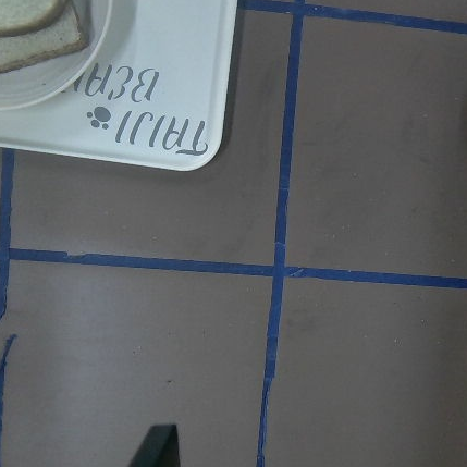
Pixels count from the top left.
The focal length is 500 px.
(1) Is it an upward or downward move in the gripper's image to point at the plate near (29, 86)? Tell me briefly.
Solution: Head up to aim at the plate near (29, 86).
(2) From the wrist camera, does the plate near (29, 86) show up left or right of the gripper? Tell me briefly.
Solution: Confirmed: left.
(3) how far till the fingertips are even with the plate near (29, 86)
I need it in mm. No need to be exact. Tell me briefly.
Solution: Around 296 millimetres to go.
